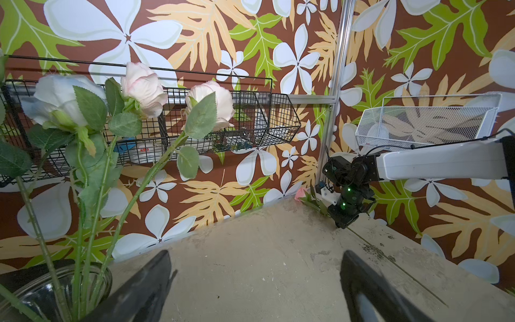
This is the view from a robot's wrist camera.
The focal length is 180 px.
### sideways and vertical correction to aim the gripper at the vase? Answer in centimetres. A rough figure will do.
Move 22 cm to the left and 11 cm down to align with the vase.

### In gripper-forward terms, how far away is the green stem at (181,139) from the tips? Answer in centimetres. A rough figure will do.
About 15 cm along the axis.

### How far across, left or right, is the green stem at (181,139) from the jaws? Answer in centimetres. A rough figure will do.
Something like 10 cm to the left.

### how far till the fingertips are even with the vase
Answer in centimetres. A rough figure will do.
4 cm ahead.

